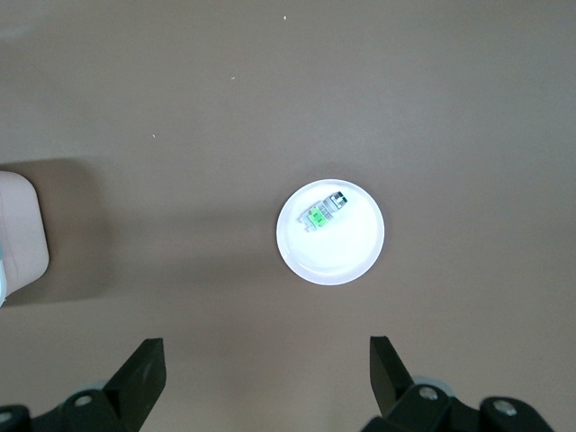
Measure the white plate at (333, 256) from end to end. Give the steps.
True span ≈ 18.5 cm
Endpoints: (276, 232), (383, 232)
Span in the image = 383 - 276 = 107 px
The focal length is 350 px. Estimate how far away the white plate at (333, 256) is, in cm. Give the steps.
Distance = focal length · true span / span in the image = 350 · 18.5 / 107 = 60.5 cm
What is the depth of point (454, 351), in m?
0.640
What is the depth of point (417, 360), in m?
0.644
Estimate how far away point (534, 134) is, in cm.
58.5
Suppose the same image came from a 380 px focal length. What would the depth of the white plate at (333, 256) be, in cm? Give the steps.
Distance = focal length · true span / span in the image = 380 · 18.5 / 107 = 65.7 cm
